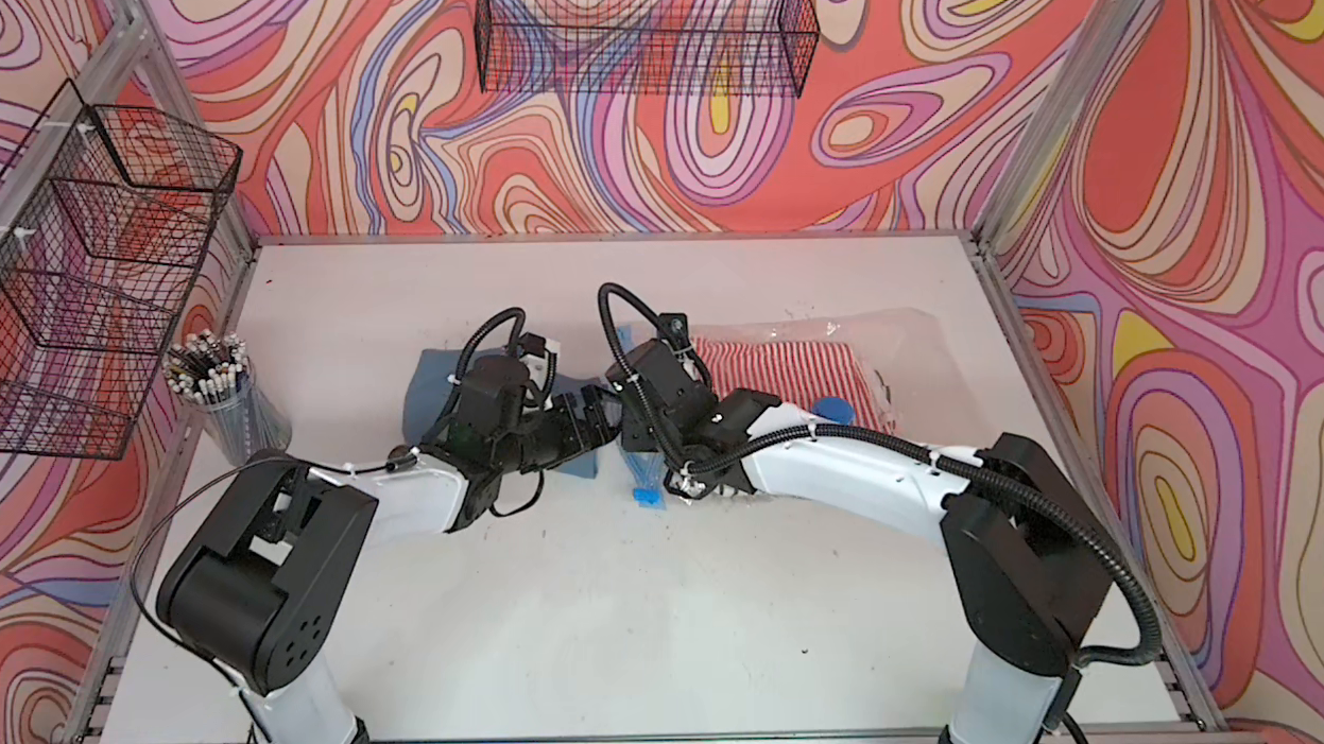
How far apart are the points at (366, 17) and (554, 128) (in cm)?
29.2
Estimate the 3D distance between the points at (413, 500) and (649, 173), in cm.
71.6
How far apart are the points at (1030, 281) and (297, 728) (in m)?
1.120
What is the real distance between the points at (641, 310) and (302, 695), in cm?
44.0
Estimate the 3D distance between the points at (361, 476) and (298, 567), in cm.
8.9
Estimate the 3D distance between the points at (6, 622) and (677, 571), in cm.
68.1
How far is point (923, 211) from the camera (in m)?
1.248
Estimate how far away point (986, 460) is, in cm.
51.2
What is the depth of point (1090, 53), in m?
0.993
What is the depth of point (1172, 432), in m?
0.884
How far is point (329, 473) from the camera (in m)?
0.541
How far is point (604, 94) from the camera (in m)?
1.088
